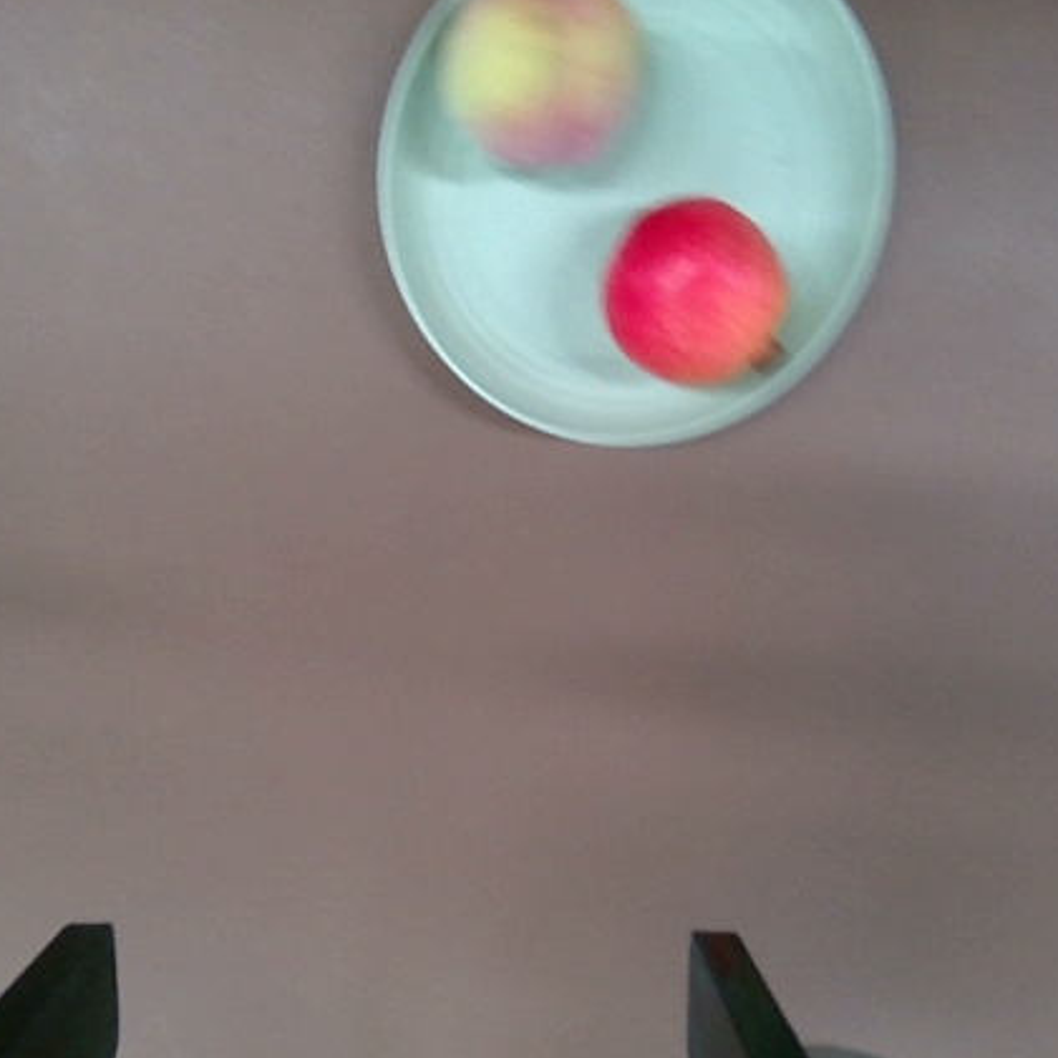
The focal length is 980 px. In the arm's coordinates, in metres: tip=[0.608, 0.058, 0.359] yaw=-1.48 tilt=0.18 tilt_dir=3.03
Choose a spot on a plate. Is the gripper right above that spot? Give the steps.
Plate: pixel (762, 109)
Where the gripper would land: (471, 514)
Gap right in the picture: about 0.135 m
Gap up in the picture: about 0.190 m
Picture right, in the arm's axes = (cos(yaw), sin(yaw)) = (cos(-1.48), sin(-1.48)) = (0.091, -0.996)
Picture up, in the arm's axes = (-sin(yaw), cos(yaw)) = (0.996, 0.091)
Move = gap right * picture right + gap up * picture up = 0.135 * (0.091, -0.996) + 0.190 * (0.996, 0.091) = (0.202, -0.117) m
Target = tip + move = (0.608, 0.058) + (0.202, -0.117) = (0.810, -0.059) m
Length of the move = sqrt(0.202^2 + (-0.117)^2) = 0.233 m
Lined up (within 0.02 m)? 0.233 >= 0.02, so no
